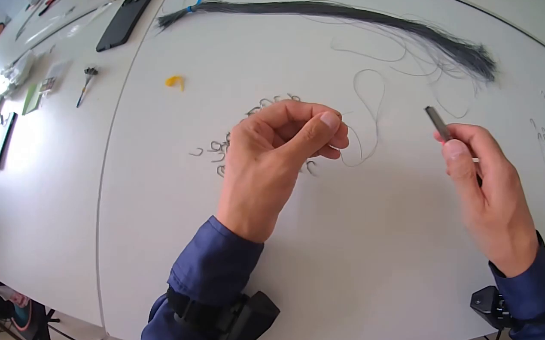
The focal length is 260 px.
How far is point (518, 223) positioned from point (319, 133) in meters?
0.17

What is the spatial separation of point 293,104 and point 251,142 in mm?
47

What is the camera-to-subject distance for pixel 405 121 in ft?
0.93

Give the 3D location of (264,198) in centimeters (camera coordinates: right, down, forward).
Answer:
(-0.6, 2.1, 18.9)

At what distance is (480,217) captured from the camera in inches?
5.88

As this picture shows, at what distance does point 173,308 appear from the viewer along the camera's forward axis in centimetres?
19.2

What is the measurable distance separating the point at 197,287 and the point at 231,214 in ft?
0.21

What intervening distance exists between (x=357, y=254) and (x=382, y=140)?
5.18 inches

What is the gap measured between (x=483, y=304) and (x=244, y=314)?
24.1cm

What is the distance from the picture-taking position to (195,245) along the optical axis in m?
0.20

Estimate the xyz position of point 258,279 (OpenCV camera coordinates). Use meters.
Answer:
(-0.017, 0.112, 0.255)

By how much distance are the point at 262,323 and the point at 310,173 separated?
0.521ft

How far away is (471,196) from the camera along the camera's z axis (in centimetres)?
15.5

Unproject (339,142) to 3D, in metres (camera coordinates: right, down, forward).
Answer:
(0.058, -0.025, 0.226)

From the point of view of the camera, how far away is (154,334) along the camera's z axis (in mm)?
188

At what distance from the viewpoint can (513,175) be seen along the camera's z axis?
142 millimetres

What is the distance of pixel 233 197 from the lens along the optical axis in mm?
192

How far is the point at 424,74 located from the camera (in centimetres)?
30.3
